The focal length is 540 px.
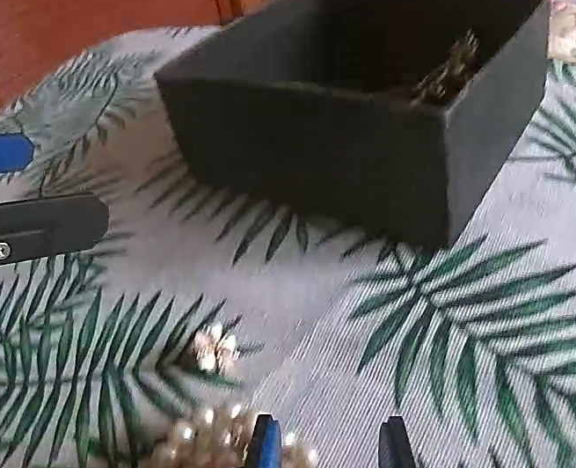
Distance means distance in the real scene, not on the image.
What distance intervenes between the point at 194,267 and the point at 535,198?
0.441 feet

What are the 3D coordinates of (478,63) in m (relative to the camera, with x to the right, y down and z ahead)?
(0.091, -0.085, 0.245)

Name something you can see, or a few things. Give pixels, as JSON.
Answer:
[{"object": "pearl bracelet", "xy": [193, 464]}]

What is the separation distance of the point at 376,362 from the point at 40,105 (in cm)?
35.2

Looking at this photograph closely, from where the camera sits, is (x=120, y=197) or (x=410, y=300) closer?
(x=410, y=300)

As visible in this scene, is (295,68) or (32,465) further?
(295,68)

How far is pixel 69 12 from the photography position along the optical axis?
0.973 metres

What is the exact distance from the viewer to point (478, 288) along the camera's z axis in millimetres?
169

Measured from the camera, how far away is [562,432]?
12.5cm

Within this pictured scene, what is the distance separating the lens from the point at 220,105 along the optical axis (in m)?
0.202

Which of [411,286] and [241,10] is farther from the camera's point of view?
[241,10]

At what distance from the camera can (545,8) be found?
0.204m

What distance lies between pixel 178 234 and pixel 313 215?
0.057 metres

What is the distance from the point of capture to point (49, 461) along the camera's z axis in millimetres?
152

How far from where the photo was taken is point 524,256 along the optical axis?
6.88 inches

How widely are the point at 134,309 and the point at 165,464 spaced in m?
0.074

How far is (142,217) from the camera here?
238 millimetres

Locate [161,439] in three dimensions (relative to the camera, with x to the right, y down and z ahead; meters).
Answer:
(-0.039, 0.060, 0.152)
